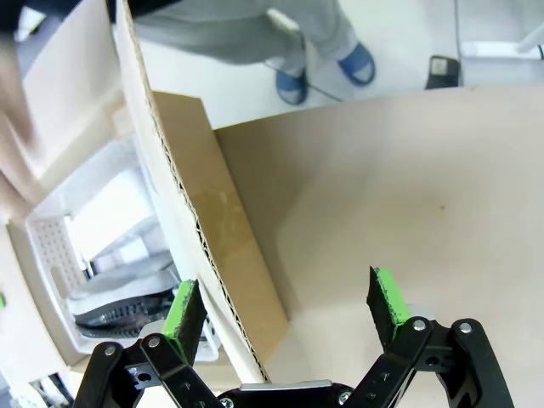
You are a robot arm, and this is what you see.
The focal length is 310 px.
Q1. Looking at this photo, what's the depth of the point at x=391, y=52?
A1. roughly 999 millimetres

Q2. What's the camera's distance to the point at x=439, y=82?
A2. roughly 948 millimetres

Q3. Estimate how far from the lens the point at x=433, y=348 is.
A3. roughly 88 millimetres

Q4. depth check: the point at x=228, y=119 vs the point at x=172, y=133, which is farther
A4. the point at x=228, y=119

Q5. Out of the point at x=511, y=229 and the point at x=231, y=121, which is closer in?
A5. the point at x=511, y=229

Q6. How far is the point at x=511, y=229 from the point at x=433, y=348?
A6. roughly 190 millimetres

